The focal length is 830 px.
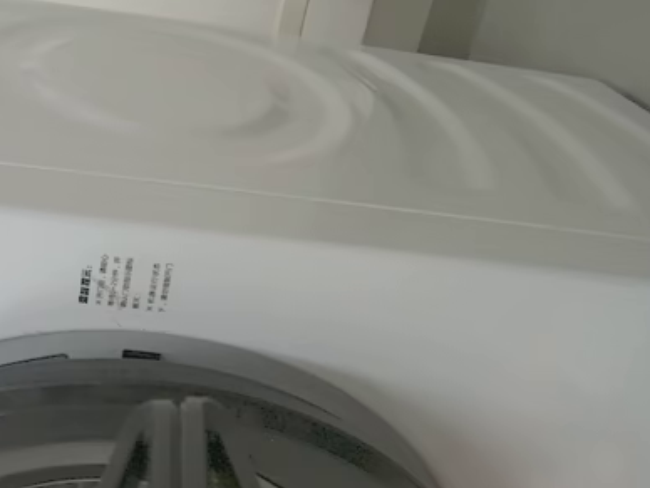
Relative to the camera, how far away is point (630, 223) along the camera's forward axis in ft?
1.821

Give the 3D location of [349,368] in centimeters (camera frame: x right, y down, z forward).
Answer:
(1.2, 6.8, 45.8)

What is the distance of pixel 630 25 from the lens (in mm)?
968

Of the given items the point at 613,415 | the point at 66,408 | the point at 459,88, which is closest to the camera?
the point at 66,408

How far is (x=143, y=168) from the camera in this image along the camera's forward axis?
47.0 centimetres

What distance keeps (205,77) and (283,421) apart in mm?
312

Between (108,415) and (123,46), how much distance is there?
1.207 ft

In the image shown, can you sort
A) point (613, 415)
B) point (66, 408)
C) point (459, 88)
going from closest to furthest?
point (66, 408)
point (613, 415)
point (459, 88)

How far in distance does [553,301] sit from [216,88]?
0.961 feet

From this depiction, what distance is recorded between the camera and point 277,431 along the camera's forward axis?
0.415 meters

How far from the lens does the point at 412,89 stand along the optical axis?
0.719 m

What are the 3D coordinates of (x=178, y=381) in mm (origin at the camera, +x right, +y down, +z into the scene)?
(-74, 69, 405)

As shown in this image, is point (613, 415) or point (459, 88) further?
point (459, 88)

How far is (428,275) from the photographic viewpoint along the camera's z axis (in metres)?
0.453

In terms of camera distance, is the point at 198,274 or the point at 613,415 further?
the point at 613,415

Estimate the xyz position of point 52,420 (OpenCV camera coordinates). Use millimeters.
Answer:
(-138, 89, 395)

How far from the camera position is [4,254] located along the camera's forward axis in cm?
40.2

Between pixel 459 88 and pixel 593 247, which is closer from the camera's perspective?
pixel 593 247

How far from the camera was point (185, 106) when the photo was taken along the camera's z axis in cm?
57.4

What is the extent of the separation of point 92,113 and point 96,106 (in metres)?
0.013

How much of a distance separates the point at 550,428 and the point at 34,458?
0.971 feet

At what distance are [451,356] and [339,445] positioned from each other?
83mm

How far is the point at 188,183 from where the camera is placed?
466mm
